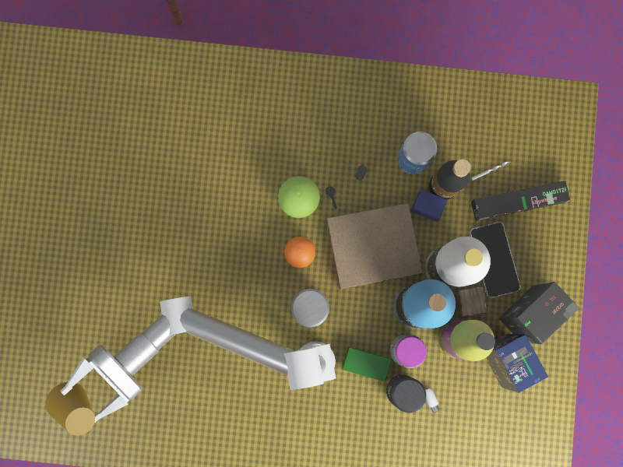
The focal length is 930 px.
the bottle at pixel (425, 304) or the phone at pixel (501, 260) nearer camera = the bottle
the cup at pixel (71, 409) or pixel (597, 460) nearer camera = the cup at pixel (71, 409)
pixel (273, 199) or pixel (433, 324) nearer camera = pixel (433, 324)
